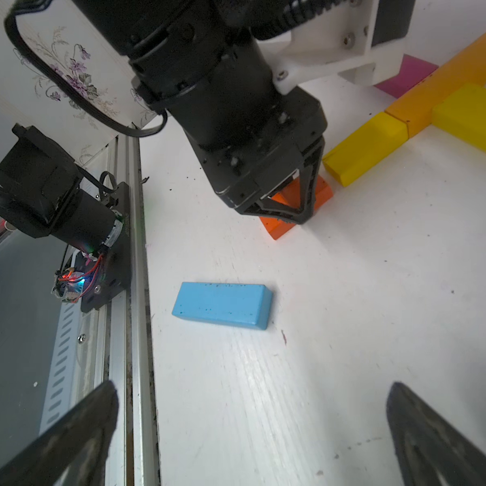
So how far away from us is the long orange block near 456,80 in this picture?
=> 20.3 centimeters
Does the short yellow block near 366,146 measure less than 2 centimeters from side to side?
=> no
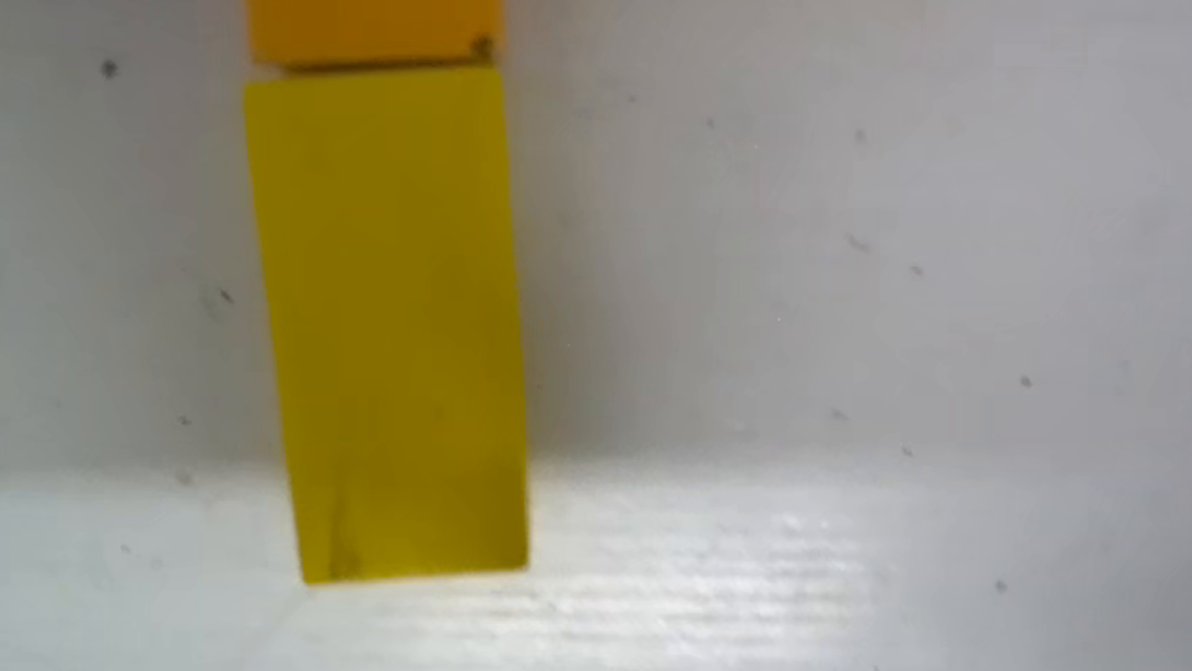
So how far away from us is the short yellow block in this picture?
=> 12.1 centimeters
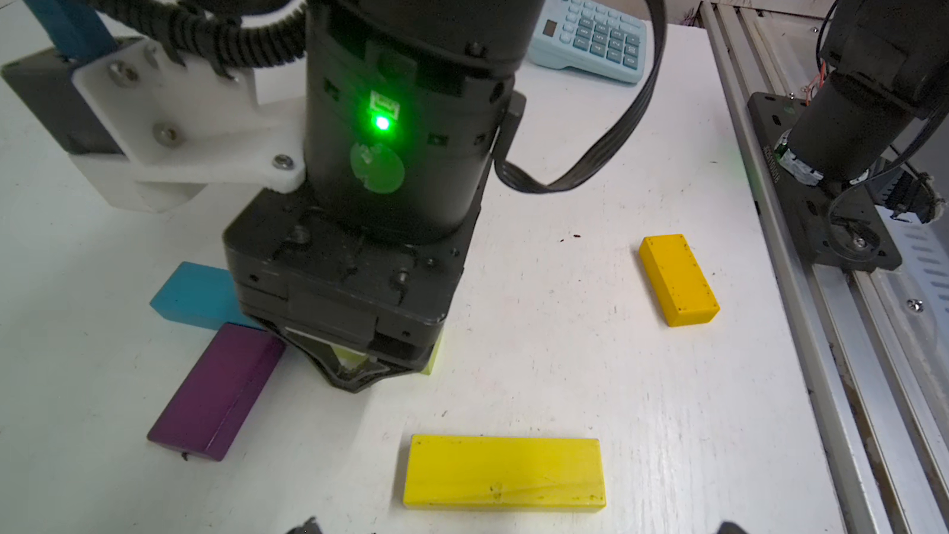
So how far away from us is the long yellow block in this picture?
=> 18.2 centimeters
